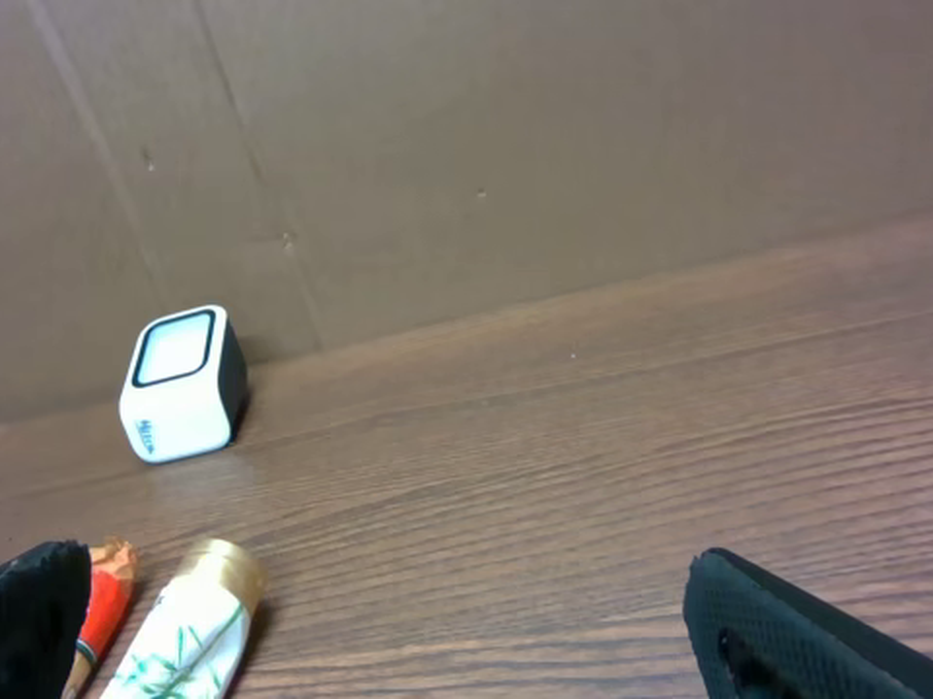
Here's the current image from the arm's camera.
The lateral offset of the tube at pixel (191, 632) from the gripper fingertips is 9 cm left.
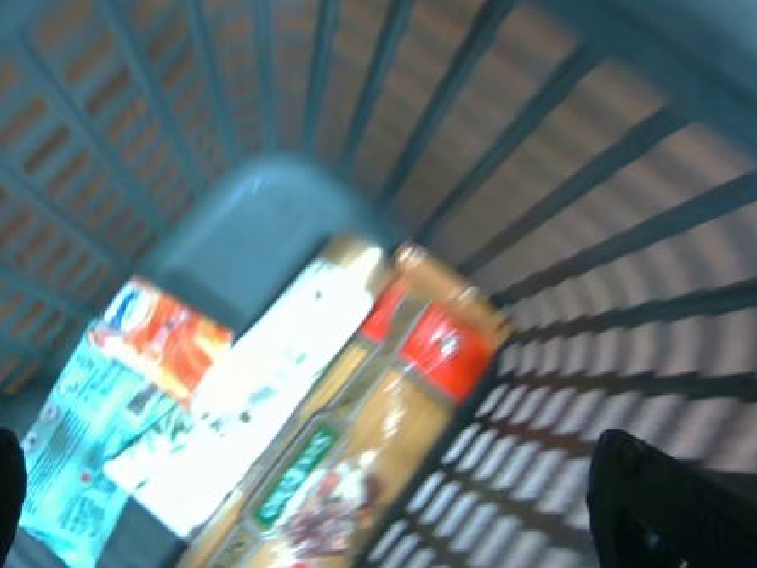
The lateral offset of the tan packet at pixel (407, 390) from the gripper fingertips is 7 cm right.
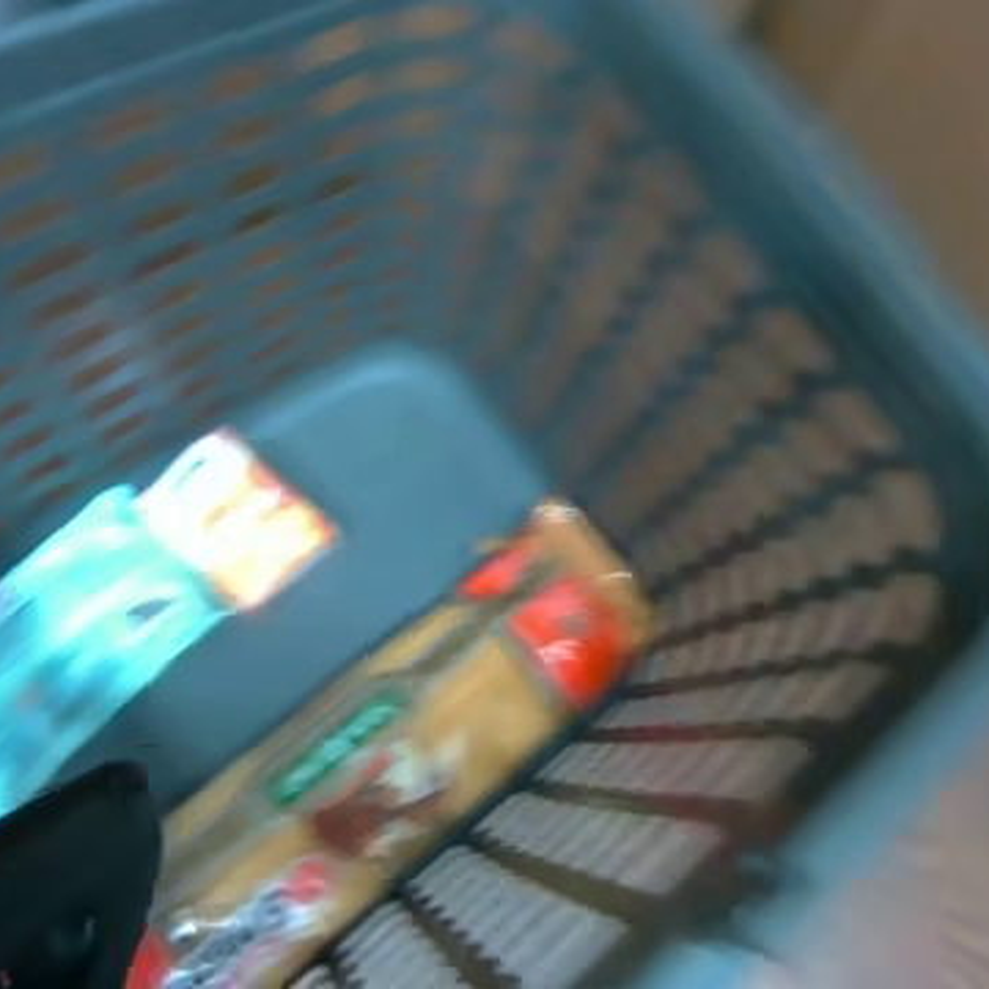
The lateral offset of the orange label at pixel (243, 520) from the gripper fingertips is 16 cm left.
